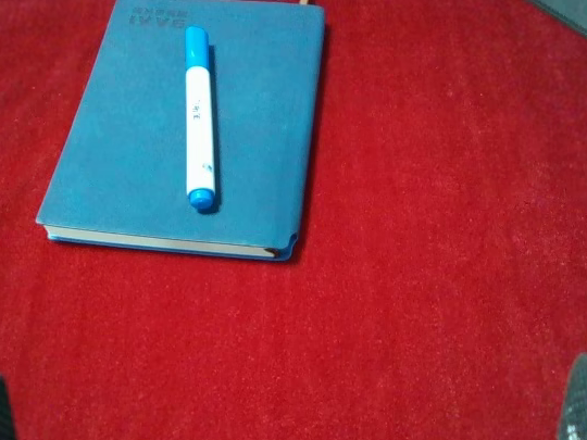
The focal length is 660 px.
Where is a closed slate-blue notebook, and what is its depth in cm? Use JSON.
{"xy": [135, 162], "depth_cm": 40.4}
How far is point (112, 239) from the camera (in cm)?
38.1
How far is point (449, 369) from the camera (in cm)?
34.6
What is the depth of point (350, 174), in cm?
41.5
